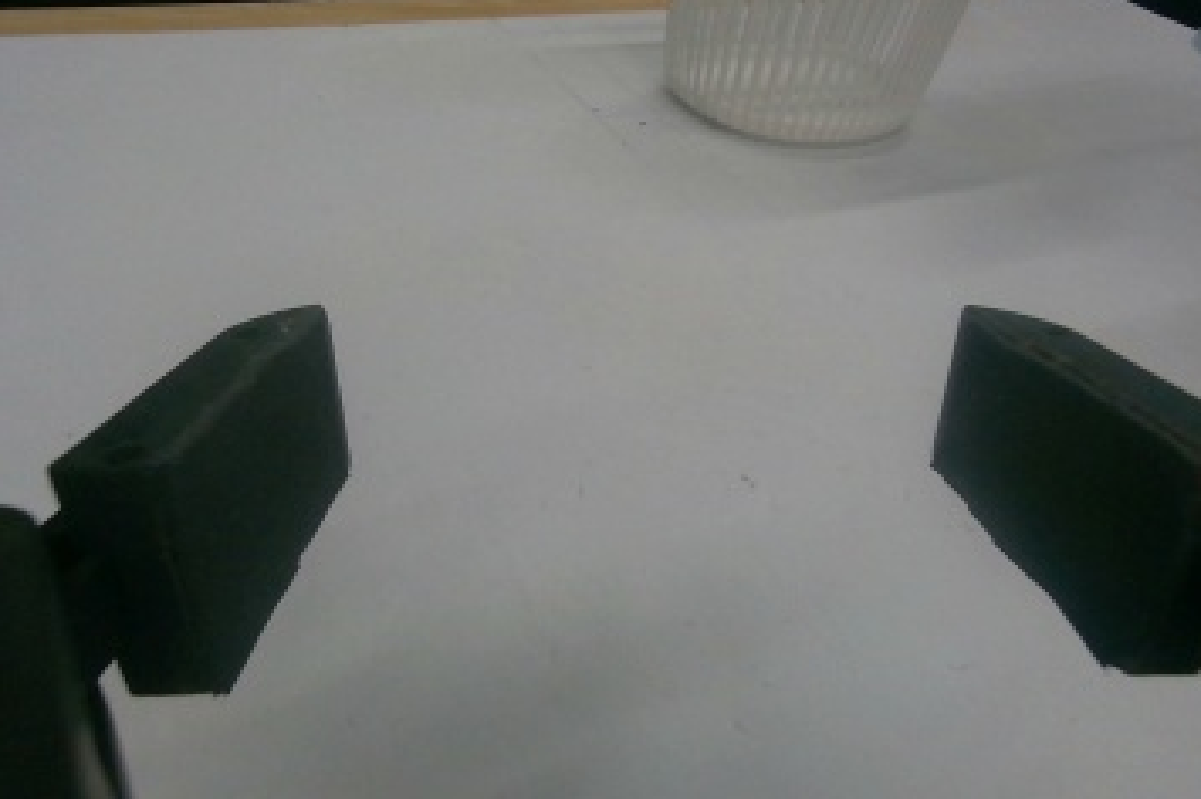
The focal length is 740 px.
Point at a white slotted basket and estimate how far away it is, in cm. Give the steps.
Pixel: (803, 62)
Edges: (668, 66), (935, 66)
Span in the image = 935 - 668 = 267 px
Real span ≈ 11.9 cm
Depth = focal length · real span / span in the image = 740 · 11.9 / 267 = 33.0 cm
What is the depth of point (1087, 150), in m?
0.374
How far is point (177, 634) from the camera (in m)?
0.070
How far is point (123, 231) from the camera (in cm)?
22.8
